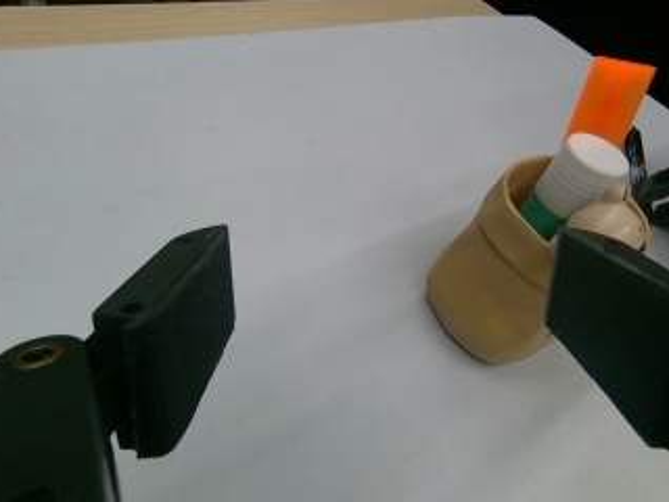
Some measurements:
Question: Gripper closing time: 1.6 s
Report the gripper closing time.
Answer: 1.6 s

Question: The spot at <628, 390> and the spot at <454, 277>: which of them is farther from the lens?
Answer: The spot at <454, 277>

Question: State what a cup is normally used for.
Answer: A cup is normally used for holding drinks or small items.

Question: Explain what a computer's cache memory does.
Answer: Cache memory keeps frequently used data close to the processor so it can be reached quickly.

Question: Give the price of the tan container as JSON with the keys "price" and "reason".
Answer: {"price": null, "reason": "The photo can't show what it cost."}

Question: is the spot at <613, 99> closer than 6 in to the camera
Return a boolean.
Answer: False

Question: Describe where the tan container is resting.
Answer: The tan container is on a white surface.

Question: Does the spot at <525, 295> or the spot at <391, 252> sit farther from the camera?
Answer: The spot at <391, 252>

